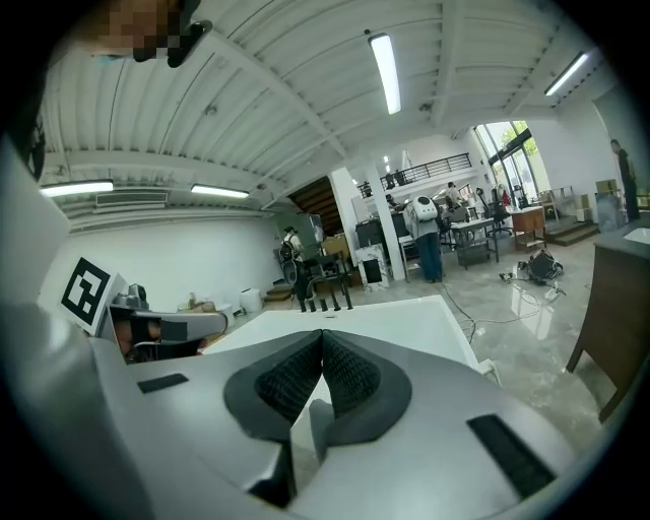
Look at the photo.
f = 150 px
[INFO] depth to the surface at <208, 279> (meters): 3.07
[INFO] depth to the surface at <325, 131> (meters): 1.98
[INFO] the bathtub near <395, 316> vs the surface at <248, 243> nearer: bathtub near <395, 316>
